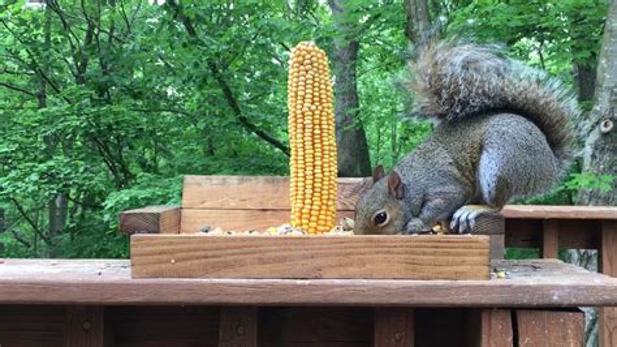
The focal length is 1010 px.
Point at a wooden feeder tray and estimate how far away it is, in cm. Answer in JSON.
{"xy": [287, 249], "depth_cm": 84.8}
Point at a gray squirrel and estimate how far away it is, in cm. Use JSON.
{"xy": [471, 142], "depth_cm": 111.9}
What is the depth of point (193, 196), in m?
1.279
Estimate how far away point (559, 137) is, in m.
1.186
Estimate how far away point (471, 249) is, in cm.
85.1
